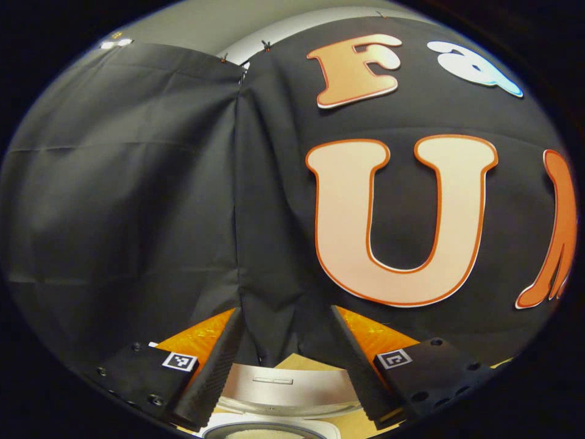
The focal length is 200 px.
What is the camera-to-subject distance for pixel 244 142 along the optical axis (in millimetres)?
546

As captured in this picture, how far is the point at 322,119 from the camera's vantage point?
35.5 cm

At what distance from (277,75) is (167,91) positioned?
1.201ft

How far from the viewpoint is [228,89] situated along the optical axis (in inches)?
22.08

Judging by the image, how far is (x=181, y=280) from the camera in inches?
17.30

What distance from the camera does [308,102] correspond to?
14.95 inches

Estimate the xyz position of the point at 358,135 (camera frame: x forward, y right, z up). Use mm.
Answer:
(298, 117, 167)

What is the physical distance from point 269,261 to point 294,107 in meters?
0.463

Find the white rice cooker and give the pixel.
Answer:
(284, 391)

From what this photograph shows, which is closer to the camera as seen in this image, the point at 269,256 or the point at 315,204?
the point at 315,204

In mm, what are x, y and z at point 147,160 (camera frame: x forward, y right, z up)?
(372, -366, 174)

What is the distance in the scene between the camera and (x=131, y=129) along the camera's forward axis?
13.00 inches

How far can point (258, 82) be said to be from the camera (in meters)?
0.524

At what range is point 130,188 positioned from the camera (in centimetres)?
34.3

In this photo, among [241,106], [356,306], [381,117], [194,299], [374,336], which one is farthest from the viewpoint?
[241,106]

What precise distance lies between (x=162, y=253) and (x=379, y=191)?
508 mm

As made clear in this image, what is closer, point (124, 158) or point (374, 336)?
point (374, 336)

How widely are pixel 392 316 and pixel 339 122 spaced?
414 millimetres
